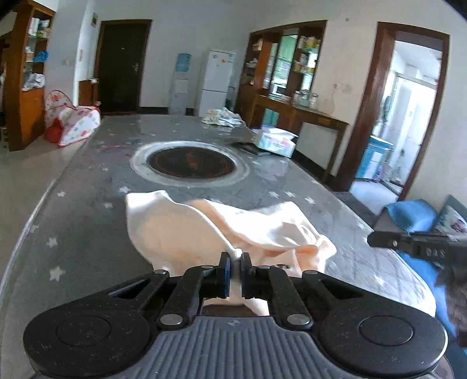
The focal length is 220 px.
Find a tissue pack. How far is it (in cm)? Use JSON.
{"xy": [276, 141], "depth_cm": 69.8}
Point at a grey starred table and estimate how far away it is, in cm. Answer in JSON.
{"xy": [87, 221], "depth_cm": 29.4}
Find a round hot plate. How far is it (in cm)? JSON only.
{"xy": [190, 162], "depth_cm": 56.1}
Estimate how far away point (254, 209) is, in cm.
41.5
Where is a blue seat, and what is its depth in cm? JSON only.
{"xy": [414, 215], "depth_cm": 88.4}
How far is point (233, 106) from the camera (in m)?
4.250
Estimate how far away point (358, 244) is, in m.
0.383
